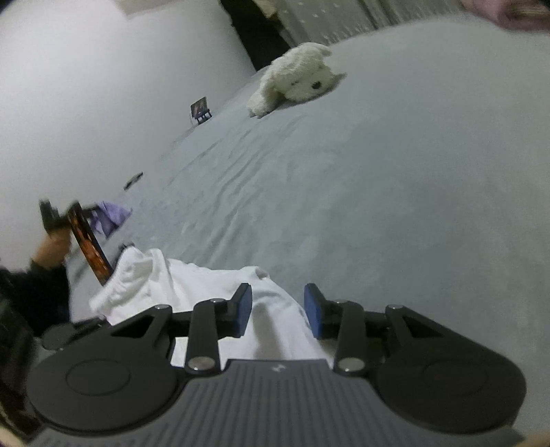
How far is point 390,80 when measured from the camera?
38.2 cm

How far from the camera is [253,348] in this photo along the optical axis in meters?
0.149

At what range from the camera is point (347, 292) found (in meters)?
0.165

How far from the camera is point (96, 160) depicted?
55.03 inches

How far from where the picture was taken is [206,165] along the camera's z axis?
1.825 ft

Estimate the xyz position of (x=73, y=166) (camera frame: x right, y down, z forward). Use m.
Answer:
(-1.376, -0.414, 1.281)

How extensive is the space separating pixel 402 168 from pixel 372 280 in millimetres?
120

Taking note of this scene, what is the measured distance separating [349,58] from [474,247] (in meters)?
0.797

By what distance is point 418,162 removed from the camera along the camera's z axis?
21.0 centimetres

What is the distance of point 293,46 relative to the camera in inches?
85.12

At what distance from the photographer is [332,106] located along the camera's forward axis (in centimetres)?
42.1

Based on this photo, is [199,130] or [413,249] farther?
[199,130]

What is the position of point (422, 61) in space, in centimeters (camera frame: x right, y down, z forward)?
(30.6, -35.0, 38.5)

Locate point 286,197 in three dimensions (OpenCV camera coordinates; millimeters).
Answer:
(11, -34, 287)

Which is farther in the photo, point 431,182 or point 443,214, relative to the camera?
point 431,182

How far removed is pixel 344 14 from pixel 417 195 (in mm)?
2400

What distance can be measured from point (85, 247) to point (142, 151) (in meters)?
1.525

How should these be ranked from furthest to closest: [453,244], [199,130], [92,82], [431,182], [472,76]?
[92,82] > [199,130] > [472,76] > [431,182] > [453,244]

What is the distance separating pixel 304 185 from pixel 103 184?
1.718m

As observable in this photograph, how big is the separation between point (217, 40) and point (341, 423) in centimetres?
268.7

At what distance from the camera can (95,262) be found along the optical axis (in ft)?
1.242

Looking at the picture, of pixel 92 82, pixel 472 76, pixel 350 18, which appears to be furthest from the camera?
pixel 350 18

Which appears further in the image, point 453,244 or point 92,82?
point 92,82
